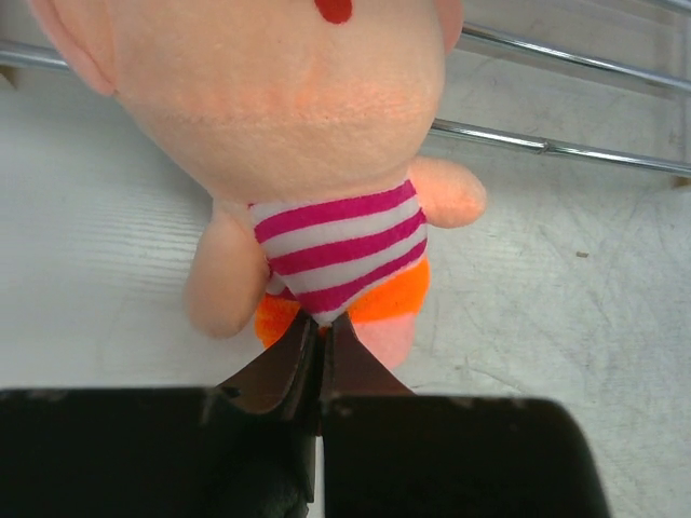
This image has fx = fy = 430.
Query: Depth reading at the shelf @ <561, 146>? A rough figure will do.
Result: 27 cm
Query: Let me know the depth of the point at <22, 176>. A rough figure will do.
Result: 20 cm
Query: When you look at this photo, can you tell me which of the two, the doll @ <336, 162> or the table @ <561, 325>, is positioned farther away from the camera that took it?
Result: The table
